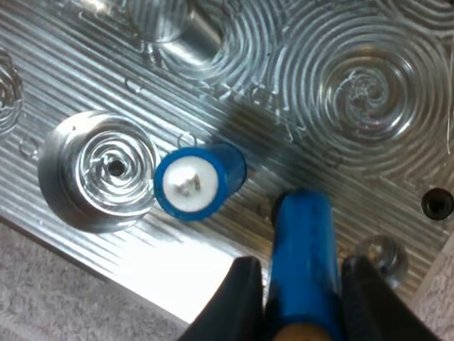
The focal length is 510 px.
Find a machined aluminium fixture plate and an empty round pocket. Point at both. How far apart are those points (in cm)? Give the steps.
Machined aluminium fixture plate: at (352, 37), depth ~ 16.7 cm
Empty round pocket: at (97, 168), depth ~ 17.4 cm
Gap across the image ~ 9.5 cm
Depth gap = 17.4 - 16.7 = 0.7 cm
Total distance = sqrt(gap across the image**2 + depth gap**2) = sqrt(9.5**2 + 0.7**2) = 9.5 cm
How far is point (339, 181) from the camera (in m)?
0.169
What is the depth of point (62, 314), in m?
0.234
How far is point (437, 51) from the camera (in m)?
0.166
